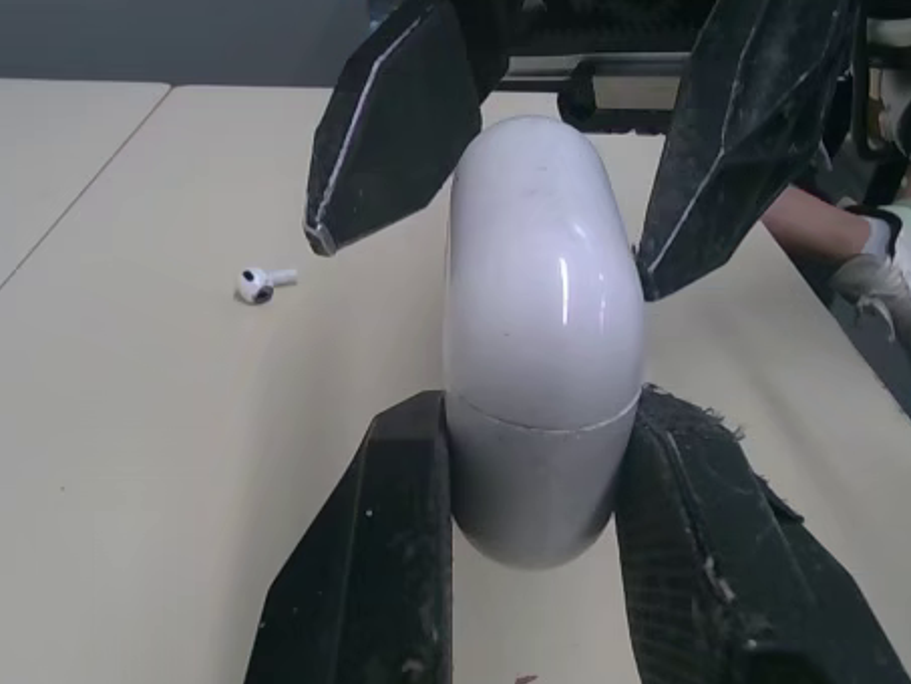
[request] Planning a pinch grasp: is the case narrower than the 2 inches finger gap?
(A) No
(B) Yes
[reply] B
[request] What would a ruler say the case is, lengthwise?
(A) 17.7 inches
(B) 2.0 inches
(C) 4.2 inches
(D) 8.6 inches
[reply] B
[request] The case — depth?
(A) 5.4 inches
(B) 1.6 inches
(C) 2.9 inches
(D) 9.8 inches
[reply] C
